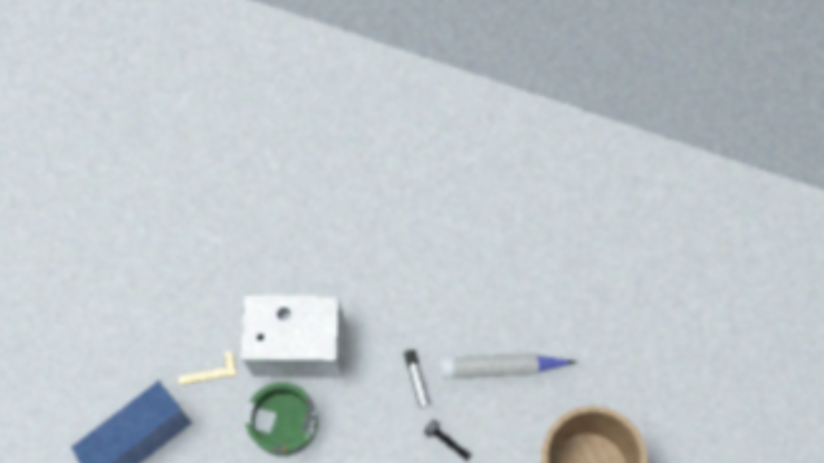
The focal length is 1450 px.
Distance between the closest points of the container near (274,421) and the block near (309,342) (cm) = 0.8
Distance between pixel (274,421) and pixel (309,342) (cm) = 7.6
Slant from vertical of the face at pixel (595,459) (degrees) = 90
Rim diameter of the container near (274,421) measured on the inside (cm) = 4.3
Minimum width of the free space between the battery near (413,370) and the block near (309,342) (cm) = 4.5
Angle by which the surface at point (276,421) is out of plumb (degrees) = 90
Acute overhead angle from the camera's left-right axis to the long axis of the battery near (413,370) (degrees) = 75
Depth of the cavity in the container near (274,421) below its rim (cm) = 1.7
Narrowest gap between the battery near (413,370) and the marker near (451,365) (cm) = 1.2
